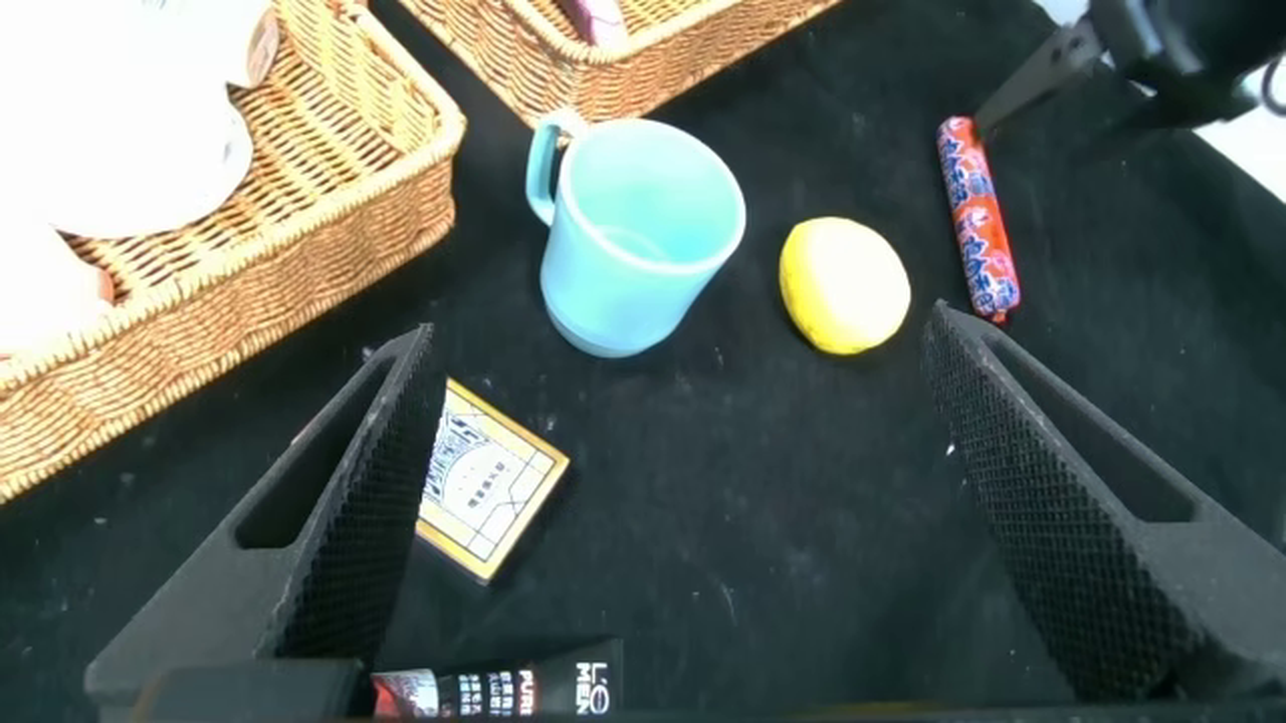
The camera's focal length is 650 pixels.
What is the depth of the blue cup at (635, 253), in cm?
29.8
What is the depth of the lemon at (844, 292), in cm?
35.2
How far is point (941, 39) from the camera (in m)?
0.55
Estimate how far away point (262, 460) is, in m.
0.27
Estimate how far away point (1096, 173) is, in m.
0.52
